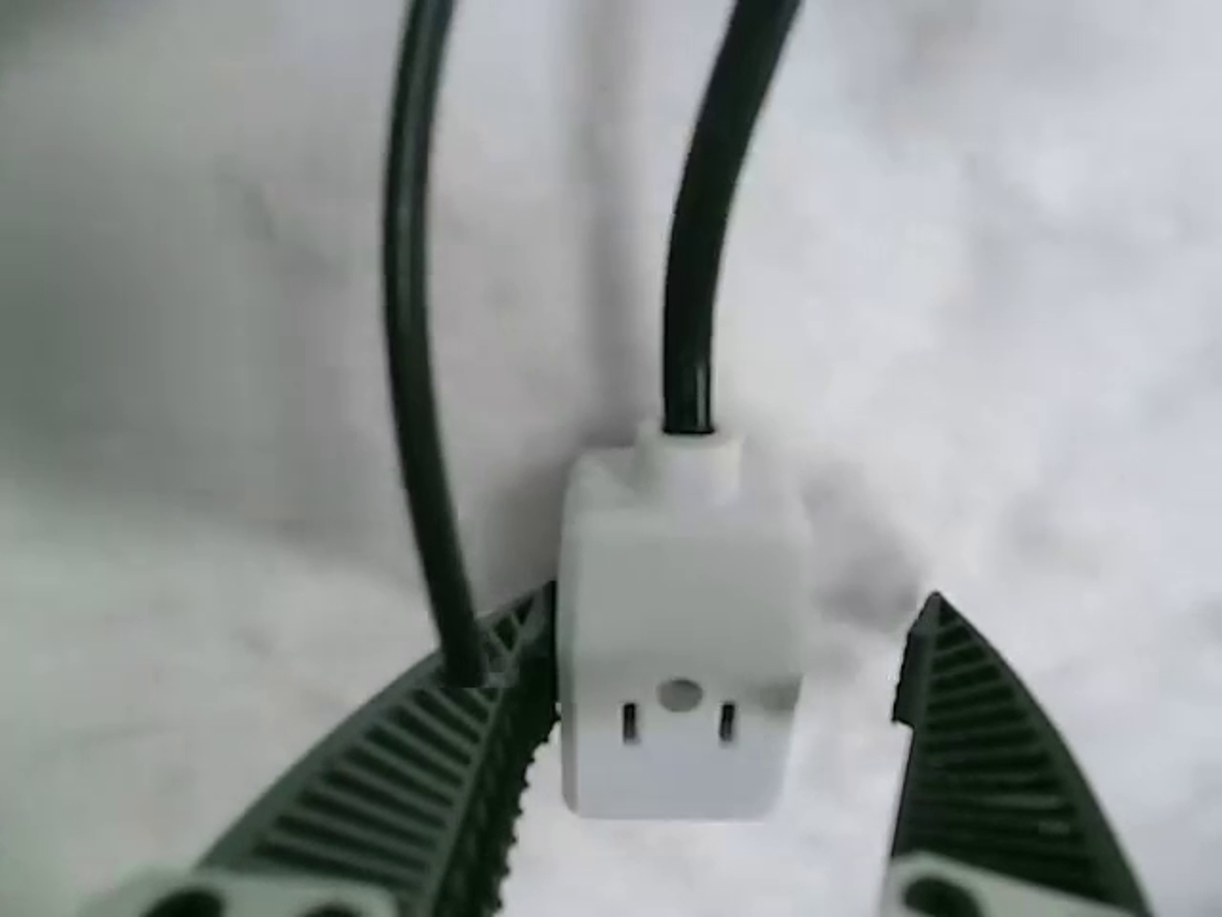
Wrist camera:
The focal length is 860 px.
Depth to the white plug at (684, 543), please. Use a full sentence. The white plug at (684, 543) sits 0.101 m from the camera.
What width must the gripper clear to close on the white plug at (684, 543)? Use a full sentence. A grasp on the white plug at (684, 543) requires a jaw opening of about 0.029 m.
